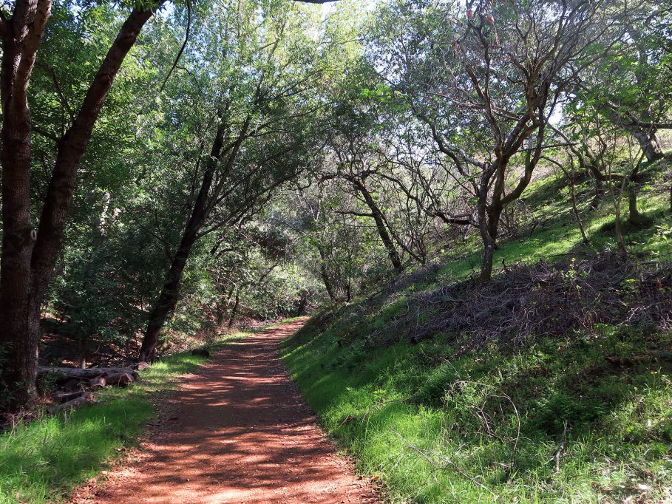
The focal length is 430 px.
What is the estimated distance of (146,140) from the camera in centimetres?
1153

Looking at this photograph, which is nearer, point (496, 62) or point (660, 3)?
point (660, 3)

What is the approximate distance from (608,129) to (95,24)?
11492mm

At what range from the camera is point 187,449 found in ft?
20.0

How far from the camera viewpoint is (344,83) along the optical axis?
50.1 feet

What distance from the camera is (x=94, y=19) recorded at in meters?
9.39

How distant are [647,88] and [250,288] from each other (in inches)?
823

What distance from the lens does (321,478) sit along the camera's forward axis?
5.12 metres

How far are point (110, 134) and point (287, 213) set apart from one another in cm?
2105

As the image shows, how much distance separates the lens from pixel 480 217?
9.05m

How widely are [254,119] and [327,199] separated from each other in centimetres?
639

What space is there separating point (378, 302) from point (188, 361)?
654 centimetres

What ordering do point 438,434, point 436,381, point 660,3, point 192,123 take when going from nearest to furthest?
point 438,434 < point 436,381 < point 660,3 < point 192,123

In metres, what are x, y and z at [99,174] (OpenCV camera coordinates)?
(-6.08, -1.99, 10.95)

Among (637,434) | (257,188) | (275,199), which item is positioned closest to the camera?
(637,434)

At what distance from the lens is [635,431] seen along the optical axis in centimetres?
390

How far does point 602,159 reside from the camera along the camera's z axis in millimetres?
8429

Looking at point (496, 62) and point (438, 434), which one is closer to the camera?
point (438, 434)

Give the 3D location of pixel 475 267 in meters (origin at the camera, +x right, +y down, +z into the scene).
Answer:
(3.76, 0.43, 11.63)

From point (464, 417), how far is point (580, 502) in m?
2.05

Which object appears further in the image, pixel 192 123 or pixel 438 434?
pixel 192 123

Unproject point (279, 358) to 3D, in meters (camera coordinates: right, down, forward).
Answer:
(-2.30, 4.34, 17.55)

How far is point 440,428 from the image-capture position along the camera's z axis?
5.22 m
